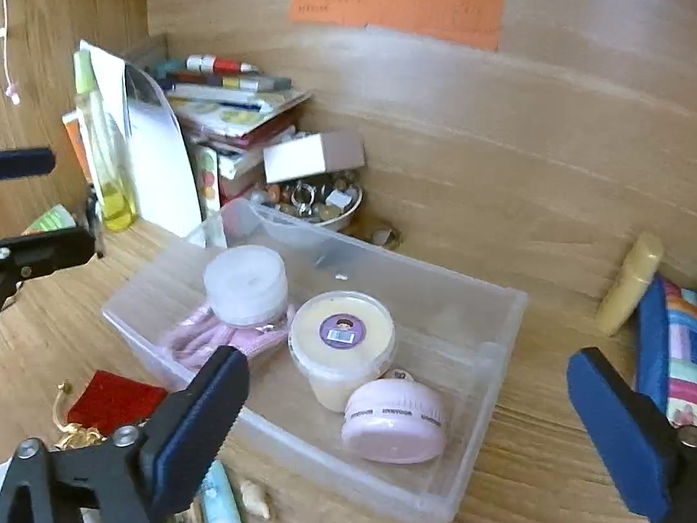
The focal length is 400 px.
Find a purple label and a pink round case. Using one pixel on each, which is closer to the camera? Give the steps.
Purple label: pixel (342, 337), depth: about 23.9 cm
Pink round case: pixel (396, 421), depth: about 19.7 cm
Compare the depths: 19.7 < 23.9
Answer: pink round case
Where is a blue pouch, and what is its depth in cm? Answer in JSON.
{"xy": [674, 349], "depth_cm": 24.6}
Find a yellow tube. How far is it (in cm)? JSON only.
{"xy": [632, 281], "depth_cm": 29.8}
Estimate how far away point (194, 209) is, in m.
0.36
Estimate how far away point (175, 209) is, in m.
0.37
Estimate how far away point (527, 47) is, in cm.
28.2
